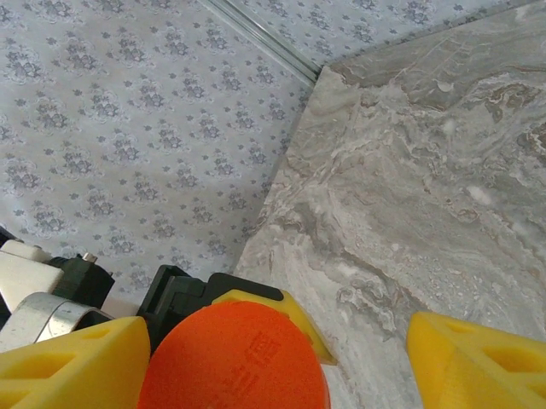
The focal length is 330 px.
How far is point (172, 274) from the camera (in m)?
0.191
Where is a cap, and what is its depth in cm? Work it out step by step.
Location: (235, 359)
Opposite edges: (153, 355), (316, 355)
Size in pixels = 316 − 153 = 163 px
Physical size ≈ 4.3 cm
Distance from the camera = focal length × physical size ÷ size in pixels = 330 × 4.3 ÷ 163 = 8.7 cm
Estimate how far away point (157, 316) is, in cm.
16.7
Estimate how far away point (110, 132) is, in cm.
62.3
